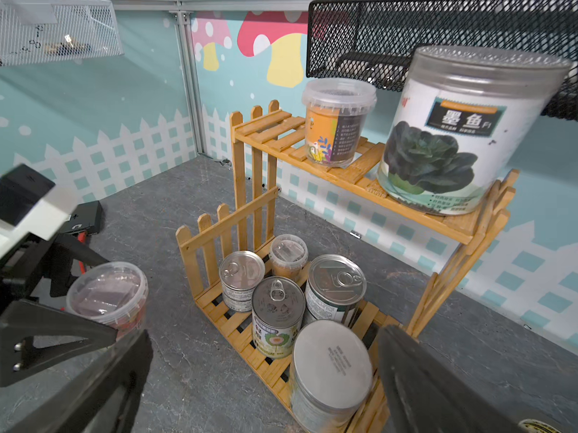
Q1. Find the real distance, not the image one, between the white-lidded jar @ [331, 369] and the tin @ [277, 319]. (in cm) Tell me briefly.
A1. 8.7 centimetres

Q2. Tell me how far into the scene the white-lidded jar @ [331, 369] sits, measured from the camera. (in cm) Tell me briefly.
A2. The depth is 27.2 centimetres.

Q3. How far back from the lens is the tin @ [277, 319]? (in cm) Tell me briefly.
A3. About 32.8 centimetres from the camera.

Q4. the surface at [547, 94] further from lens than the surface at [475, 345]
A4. Nope.

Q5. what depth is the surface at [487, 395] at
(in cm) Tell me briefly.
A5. I'd estimate 39.1 centimetres.

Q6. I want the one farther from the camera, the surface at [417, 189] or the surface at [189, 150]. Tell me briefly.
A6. The surface at [189, 150] is more distant.

